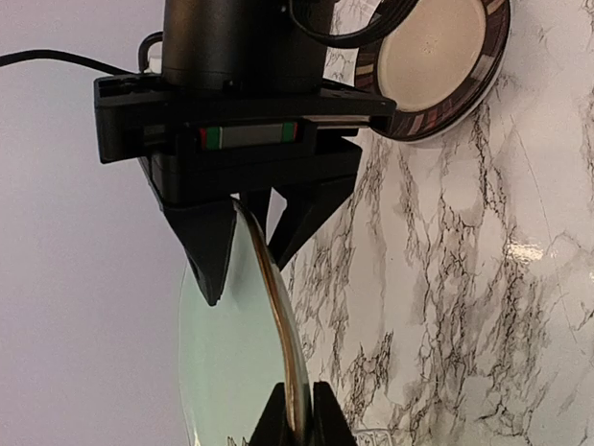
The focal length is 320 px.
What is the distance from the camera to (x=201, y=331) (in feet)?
0.63

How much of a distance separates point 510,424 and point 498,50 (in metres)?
0.29

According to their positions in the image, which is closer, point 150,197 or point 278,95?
point 278,95

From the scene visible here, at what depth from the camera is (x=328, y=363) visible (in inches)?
16.24

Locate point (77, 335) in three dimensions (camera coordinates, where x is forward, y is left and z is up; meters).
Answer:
(0.484, 0.411, -0.208)

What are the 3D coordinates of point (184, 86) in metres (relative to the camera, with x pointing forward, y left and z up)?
(0.087, 0.034, 0.041)

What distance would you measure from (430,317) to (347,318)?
0.439ft

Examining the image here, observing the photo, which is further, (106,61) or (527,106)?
(106,61)

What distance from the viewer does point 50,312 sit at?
0.46 metres

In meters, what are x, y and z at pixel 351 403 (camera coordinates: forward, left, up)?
(0.354, -0.067, -0.223)

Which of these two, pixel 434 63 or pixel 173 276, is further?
pixel 173 276

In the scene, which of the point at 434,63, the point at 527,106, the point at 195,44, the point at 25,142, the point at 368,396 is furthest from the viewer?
the point at 25,142

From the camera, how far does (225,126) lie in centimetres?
8.3

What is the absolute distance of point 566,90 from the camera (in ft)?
0.57

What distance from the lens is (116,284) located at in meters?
0.51

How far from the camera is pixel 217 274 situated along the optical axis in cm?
12.5

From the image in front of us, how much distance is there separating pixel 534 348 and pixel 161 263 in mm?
550

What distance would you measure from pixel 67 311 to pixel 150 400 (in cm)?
25.3

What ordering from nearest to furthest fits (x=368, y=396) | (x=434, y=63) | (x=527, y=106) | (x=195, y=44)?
(x=195, y=44) < (x=527, y=106) < (x=434, y=63) < (x=368, y=396)

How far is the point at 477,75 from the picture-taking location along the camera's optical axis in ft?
0.72

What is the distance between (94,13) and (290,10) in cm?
58.0

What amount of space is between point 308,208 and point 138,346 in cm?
57.1

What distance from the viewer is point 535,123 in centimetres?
20.2
